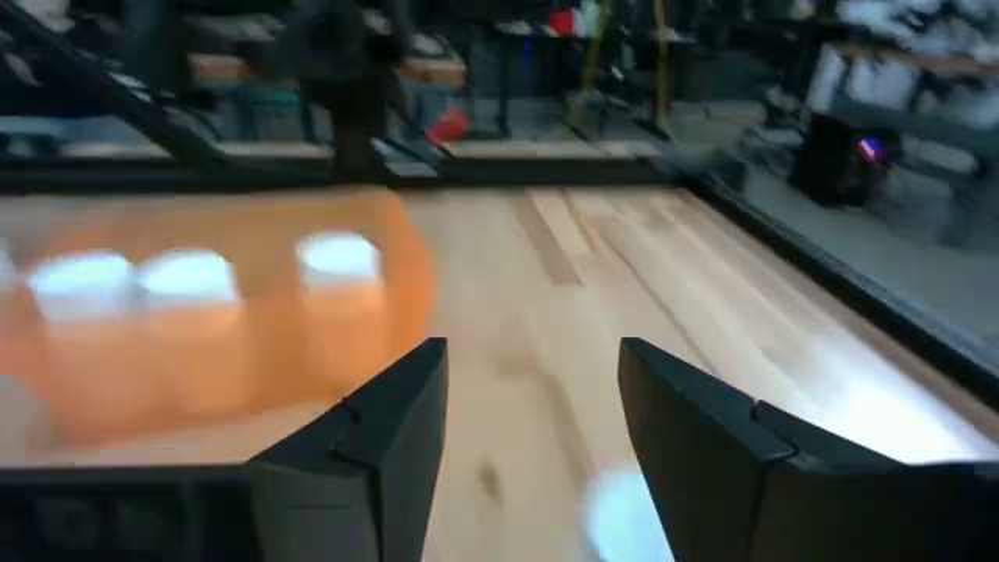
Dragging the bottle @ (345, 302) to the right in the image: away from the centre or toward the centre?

toward the centre

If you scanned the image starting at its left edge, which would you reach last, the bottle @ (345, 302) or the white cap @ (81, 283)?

the bottle

